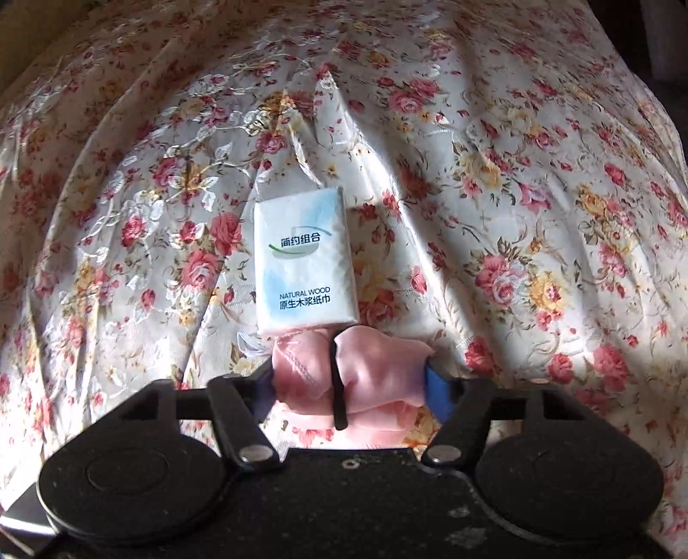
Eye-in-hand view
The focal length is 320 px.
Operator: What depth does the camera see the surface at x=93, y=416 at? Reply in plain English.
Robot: Estimated at 0.152 metres.
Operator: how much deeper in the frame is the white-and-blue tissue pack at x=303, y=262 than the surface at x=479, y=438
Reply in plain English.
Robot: It's 0.094 metres deeper.
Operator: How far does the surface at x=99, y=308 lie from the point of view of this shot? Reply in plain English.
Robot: Depth: 0.181 metres.
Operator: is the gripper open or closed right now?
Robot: partly open, around the cloth
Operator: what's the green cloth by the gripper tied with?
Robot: The cloth by the gripper is pink, not green, and it has a black band around it.
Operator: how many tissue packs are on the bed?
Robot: just one
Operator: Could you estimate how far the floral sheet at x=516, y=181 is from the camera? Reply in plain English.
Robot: Close to 0.185 metres.
